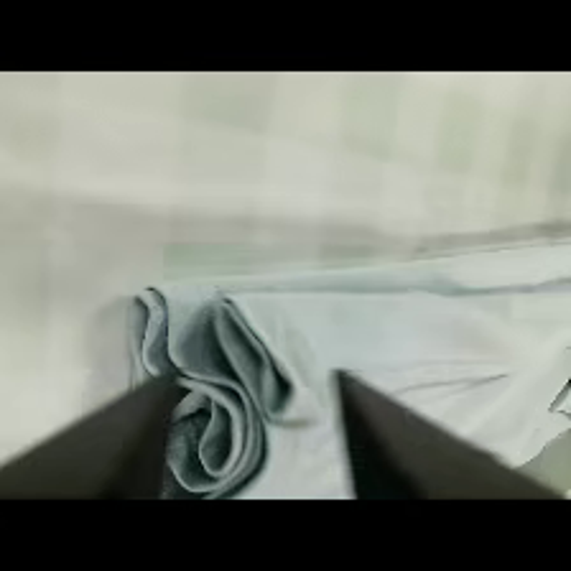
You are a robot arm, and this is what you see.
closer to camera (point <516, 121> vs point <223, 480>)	point <223, 480>
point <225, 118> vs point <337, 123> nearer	point <225, 118>
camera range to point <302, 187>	9.3 inches
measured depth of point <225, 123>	7.9 inches
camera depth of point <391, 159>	10.7 inches
